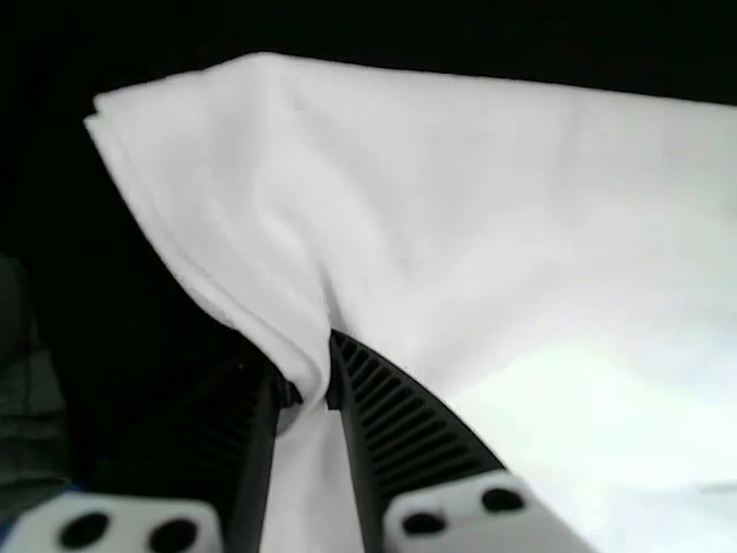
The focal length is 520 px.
How far off is pixel (496,489) from whoever took this picture, in cm? Roughly is fine. Just the number. -> 8
Tell me the distance from the viewpoint to pixel (466,389). Use cm. Roughly is fine. Just the number. -> 16
Estimate the camera's range to the white shirt at (462,230). Use cm. Roughly is fine. Just the number. -> 15
Where along the depth axis is pixel (597,394), counting from the camera, in cm? Roughly is fine. Just the number. -> 17
